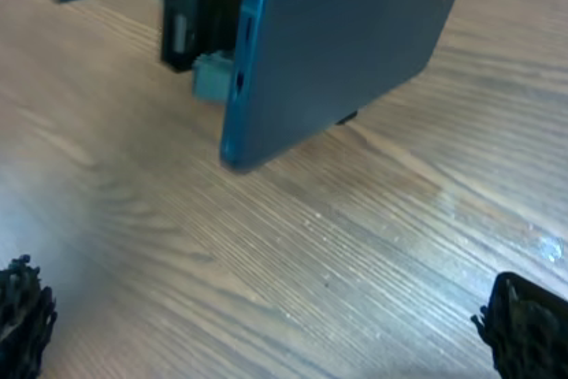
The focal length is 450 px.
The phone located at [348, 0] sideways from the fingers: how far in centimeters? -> right: 2.4
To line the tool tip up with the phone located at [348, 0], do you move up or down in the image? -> up
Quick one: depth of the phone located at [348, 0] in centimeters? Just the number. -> 15.1
